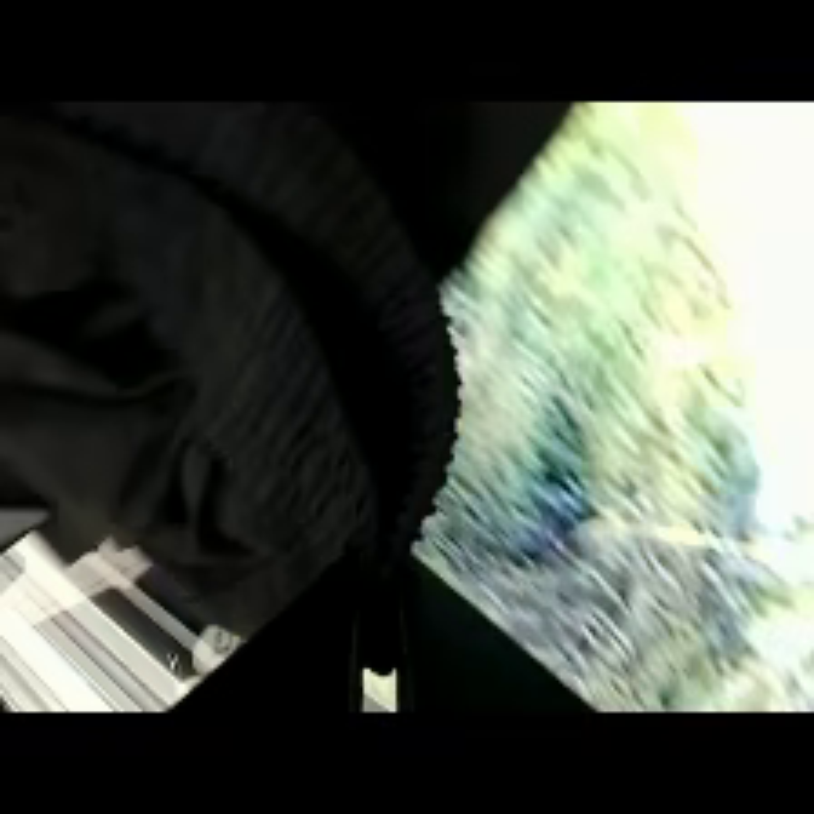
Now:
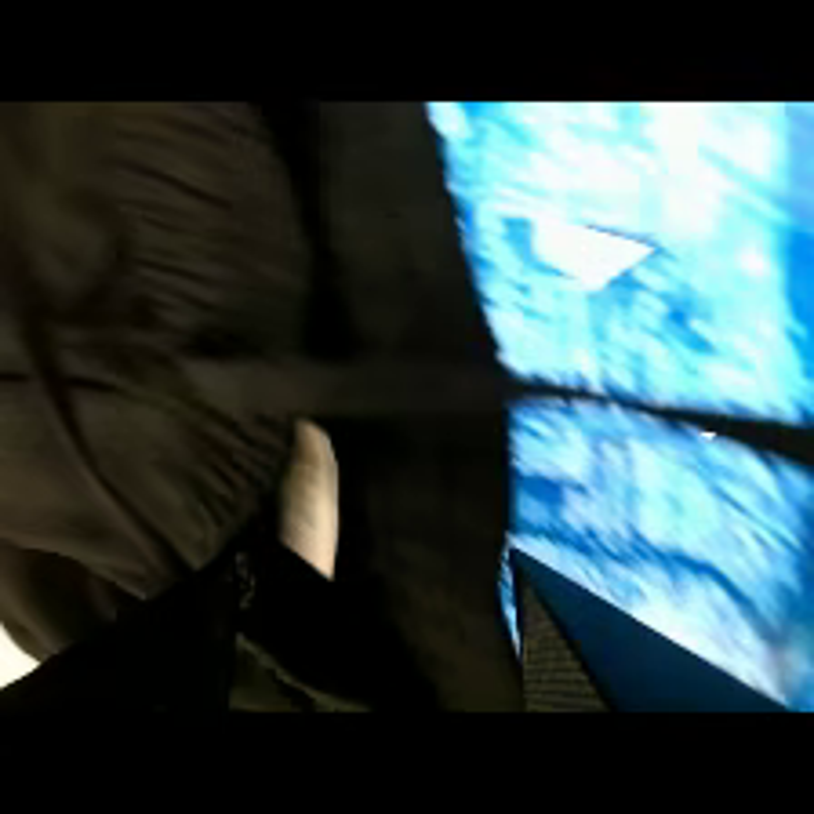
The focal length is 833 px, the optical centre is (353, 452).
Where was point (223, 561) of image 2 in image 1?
on the gripper
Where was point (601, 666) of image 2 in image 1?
on the gripper
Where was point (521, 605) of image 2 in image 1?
on the gripper
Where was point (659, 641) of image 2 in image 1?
on the gripper
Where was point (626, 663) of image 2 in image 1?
on the gripper
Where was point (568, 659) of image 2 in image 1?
on the gripper
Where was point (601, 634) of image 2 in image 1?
on the gripper
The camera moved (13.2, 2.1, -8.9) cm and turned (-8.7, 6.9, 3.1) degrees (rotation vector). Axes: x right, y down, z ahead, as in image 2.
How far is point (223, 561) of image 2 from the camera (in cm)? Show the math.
Same point in image 1: it moves with the camera, so can't triangulate
Depth by eye ≈ 14.8 cm
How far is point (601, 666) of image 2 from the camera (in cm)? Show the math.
Same point in image 1: it moves with the camera, so can't triangulate
Depth by eye ≈ 12.0 cm
